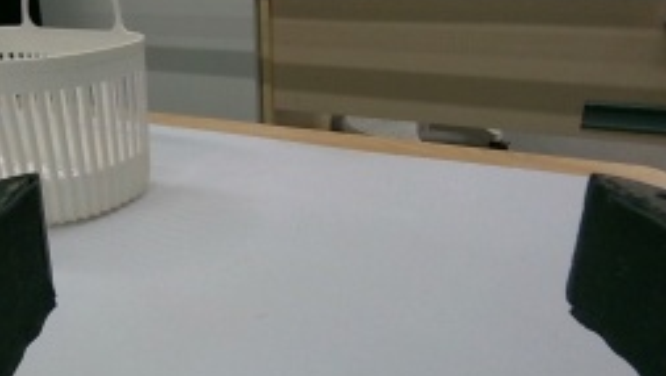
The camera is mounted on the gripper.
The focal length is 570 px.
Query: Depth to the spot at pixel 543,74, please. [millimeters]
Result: roughly 1386 millimeters
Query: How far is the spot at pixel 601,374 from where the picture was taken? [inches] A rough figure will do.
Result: roughly 9 inches
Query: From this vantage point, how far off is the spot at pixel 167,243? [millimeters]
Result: roughly 309 millimeters
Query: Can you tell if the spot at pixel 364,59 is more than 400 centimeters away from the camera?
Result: no
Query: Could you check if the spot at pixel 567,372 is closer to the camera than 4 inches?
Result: no
